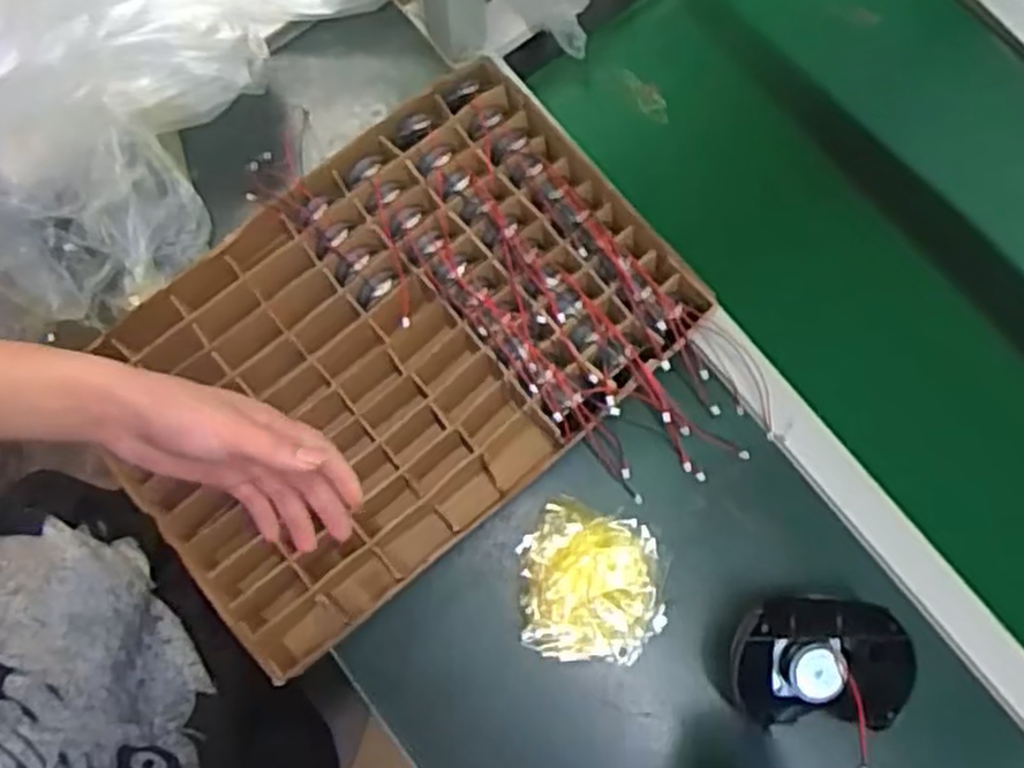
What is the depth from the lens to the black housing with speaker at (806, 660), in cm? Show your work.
Edges: (730, 662), (917, 663)
Actual size across the view ≈ 14.3 cm
Size in pixels = sqrt((917 - 730)^2 + (663 - 662)^2) = 187 px
Focal length ≈ 850 px
Distance = focal length * actual size / size in pixels = 850 * 14.3 / 187 = 65.0 cm
